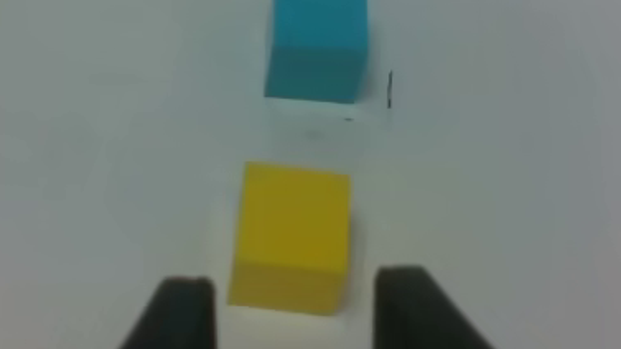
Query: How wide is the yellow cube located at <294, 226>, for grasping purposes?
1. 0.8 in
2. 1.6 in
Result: 2
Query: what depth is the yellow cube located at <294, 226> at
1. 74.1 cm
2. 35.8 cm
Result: 2
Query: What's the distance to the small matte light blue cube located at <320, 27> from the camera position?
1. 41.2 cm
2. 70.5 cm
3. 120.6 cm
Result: 1
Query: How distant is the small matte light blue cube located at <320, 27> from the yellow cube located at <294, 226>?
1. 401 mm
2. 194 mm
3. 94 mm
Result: 3
